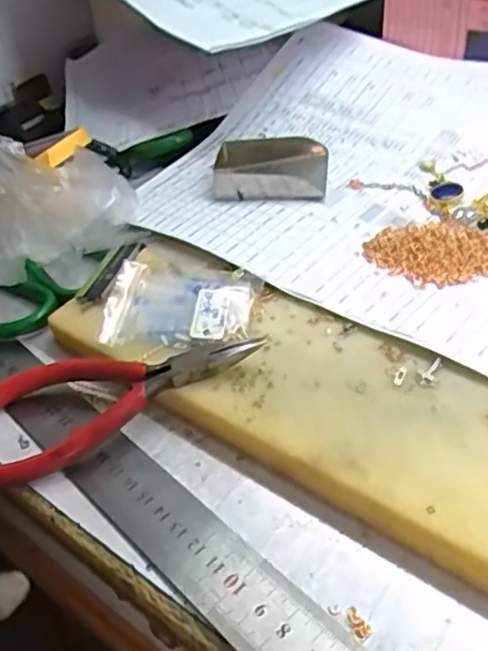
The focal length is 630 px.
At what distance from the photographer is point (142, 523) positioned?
229 mm

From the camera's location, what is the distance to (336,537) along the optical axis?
0.219 meters

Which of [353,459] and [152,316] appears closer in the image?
[353,459]

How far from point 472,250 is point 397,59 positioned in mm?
182

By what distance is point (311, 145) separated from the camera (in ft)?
1.267

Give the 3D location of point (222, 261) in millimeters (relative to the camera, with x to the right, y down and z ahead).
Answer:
(-11, -32, 317)

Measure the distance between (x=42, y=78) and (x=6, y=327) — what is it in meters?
0.343

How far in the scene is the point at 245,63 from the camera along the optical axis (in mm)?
446

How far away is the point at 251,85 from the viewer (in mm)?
436

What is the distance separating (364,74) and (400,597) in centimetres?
33.0

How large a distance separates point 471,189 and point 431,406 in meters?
0.152

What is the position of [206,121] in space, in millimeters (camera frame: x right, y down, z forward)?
(-26, -135, 428)

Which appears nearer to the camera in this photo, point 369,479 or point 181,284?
point 369,479

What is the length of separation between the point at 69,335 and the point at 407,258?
166 mm

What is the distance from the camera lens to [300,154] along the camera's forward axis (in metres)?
0.382

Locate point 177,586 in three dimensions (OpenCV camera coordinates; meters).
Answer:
(-0.023, 0.090, 0.208)

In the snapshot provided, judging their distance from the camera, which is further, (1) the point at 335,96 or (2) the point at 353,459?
(1) the point at 335,96

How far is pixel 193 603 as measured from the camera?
20.3cm

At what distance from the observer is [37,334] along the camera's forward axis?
323 mm

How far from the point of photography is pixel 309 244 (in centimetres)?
31.9

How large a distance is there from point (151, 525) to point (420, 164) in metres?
0.249

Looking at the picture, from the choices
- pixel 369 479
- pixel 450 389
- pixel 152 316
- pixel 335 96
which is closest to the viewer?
pixel 369 479

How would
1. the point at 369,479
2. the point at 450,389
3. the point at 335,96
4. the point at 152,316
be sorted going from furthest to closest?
the point at 335,96
the point at 152,316
the point at 450,389
the point at 369,479
